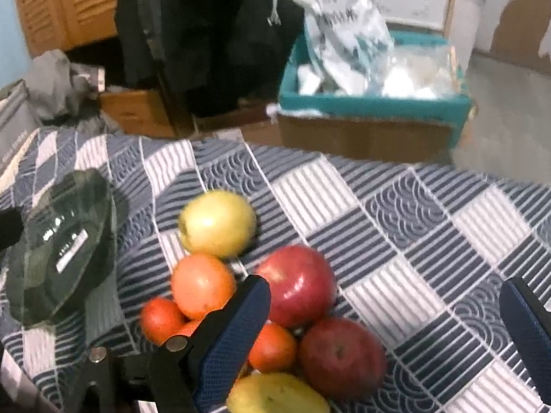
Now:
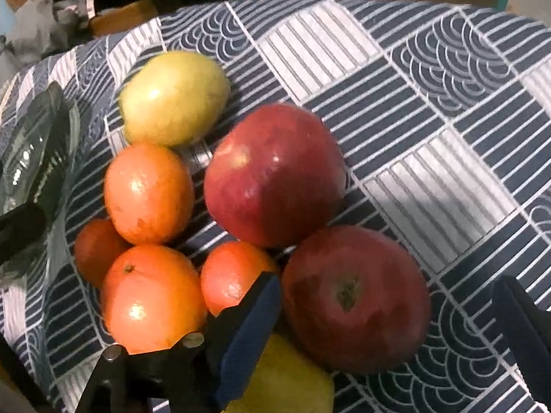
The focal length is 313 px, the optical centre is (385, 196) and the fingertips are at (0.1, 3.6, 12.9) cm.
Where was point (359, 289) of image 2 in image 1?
[346, 350]
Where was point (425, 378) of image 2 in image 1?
[385, 410]
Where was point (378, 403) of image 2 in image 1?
out of view
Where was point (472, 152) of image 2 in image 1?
[415, 272]
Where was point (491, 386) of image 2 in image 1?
out of view
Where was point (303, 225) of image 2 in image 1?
[312, 316]
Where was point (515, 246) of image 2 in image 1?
[442, 330]
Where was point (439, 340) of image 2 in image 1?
[393, 387]
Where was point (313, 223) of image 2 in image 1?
[318, 315]
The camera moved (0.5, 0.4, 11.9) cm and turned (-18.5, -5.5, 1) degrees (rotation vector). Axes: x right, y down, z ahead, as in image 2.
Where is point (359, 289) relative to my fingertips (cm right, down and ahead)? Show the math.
Match in image 1: (346, 350)
Lens distortion: too large to triangulate
Depth by eye ≈ 11.9 cm
Right of the camera ≈ -1.0 cm
Down from the camera ≈ 3.7 cm
Offset = (right, down, depth) - fingertips = (-1.0, 3.7, 11.9) - (0.1, 3.6, 12.9) = (-1.1, 0.1, -1.0) cm
If I closed now, would that point be between the fingertips? yes
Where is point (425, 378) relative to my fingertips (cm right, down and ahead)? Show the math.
Match in image 1: (385, 410)
Lens distortion: too large to triangulate
Depth by eye ≈ 15.1 cm
Right of the camera ≈ 2.2 cm
Down from the camera ≈ 10.1 cm
Offset = (right, down, depth) - fingertips = (2.2, 10.1, 15.1) - (0.1, 3.6, 12.9) = (2.1, 6.5, 2.2) cm
If I closed now, would that point be between the fingertips? no
